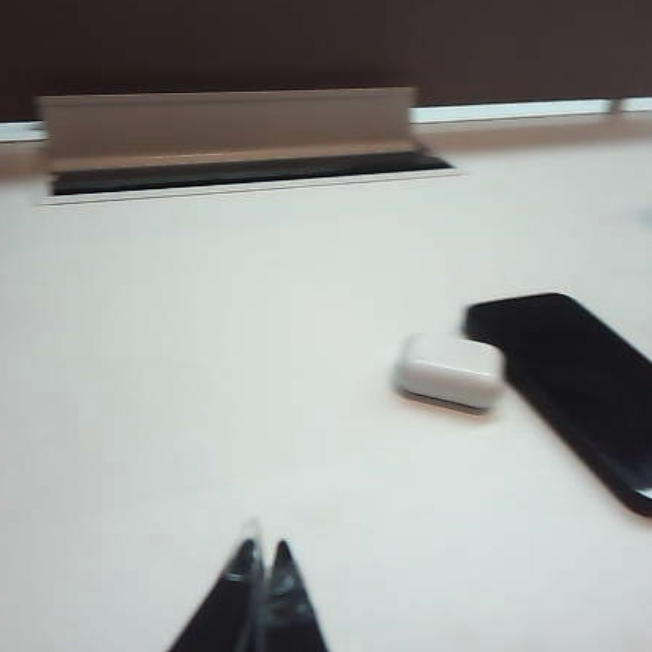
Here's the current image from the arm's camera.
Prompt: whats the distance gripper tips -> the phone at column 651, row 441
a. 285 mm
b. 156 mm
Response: a.

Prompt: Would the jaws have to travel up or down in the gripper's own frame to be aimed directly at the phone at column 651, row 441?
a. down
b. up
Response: a.

